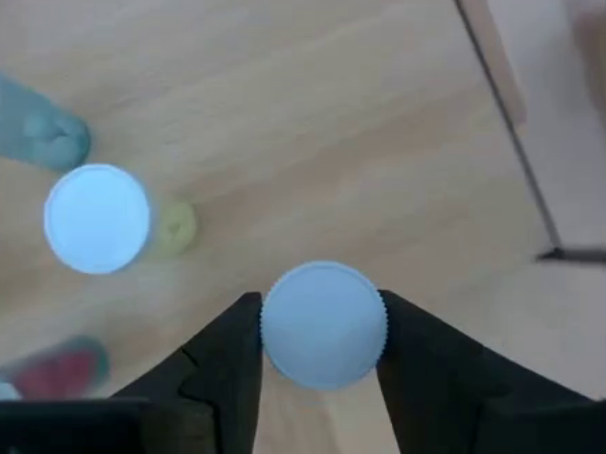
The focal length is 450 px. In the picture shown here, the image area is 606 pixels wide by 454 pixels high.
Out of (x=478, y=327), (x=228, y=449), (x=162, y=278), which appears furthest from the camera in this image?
(x=478, y=327)

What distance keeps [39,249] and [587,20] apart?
258mm

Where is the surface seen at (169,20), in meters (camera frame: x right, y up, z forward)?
(-0.050, 0.077, 0.164)

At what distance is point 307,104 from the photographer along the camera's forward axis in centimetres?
16.3

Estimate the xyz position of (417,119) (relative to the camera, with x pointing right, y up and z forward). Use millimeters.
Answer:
(41, 39, 165)

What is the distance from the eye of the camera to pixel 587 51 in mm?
215

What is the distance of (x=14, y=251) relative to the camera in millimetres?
158

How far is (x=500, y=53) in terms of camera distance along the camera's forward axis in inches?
8.40

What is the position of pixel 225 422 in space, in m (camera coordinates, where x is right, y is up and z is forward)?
(-0.011, -0.028, 0.062)

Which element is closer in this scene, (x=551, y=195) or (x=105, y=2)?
(x=105, y=2)

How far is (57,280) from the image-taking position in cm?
15.8

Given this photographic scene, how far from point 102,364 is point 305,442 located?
0.329 feet

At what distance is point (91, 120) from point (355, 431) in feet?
0.567

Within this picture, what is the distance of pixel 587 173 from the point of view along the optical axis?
212mm

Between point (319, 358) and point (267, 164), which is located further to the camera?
point (267, 164)

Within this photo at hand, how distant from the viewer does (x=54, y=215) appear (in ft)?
0.324

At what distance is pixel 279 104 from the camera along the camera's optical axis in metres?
0.163

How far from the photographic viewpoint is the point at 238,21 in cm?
16.4

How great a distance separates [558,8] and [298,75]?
0.138m

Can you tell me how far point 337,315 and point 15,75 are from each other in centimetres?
15.4

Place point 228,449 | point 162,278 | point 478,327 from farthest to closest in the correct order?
point 478,327, point 162,278, point 228,449

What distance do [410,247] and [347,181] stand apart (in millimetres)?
33

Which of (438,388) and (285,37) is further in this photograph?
(285,37)
